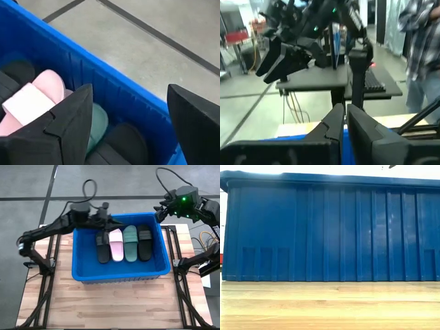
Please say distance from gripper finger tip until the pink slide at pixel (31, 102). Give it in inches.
about 14.8 inches

